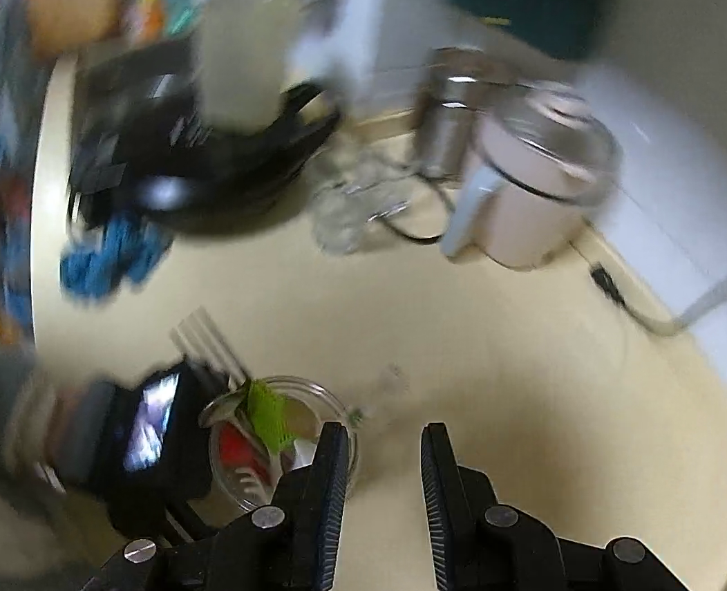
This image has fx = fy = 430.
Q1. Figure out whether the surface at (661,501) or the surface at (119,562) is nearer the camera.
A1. surface at (119,562)

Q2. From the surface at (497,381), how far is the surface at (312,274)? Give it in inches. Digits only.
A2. 9.6

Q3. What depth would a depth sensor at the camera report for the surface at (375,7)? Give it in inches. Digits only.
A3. 18.6

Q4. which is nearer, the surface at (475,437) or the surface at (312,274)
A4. surface at (475,437)

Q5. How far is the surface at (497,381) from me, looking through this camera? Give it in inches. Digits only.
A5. 16.9

